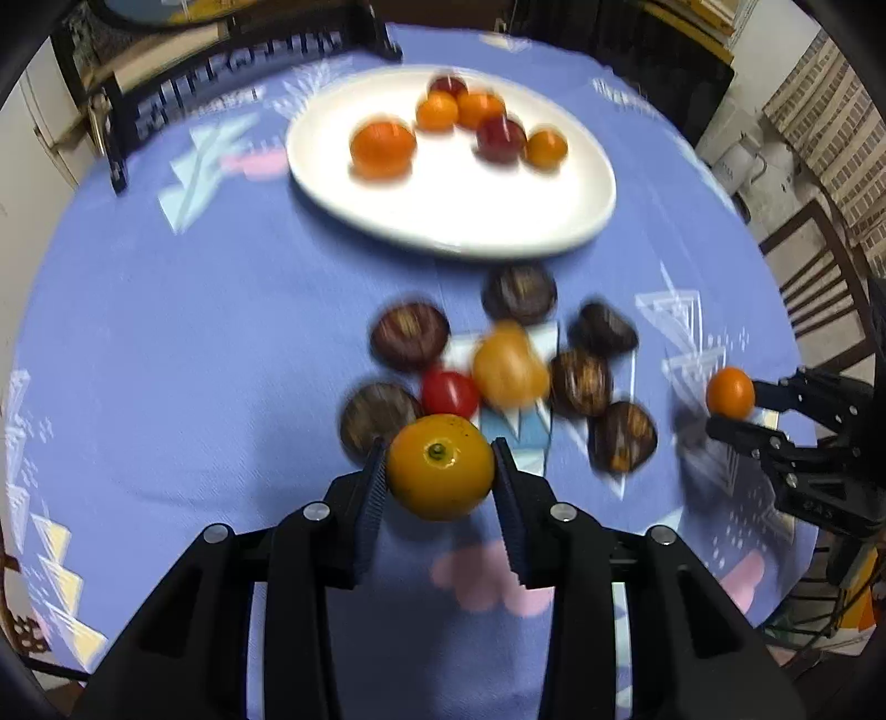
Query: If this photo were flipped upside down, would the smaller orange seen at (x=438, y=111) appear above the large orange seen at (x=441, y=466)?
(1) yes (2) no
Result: 2
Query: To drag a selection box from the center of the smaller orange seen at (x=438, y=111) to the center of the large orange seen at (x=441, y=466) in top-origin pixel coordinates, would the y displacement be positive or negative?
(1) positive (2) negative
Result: 1
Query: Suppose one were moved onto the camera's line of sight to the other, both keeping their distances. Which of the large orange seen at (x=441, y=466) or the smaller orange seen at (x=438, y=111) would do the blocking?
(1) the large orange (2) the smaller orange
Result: 1
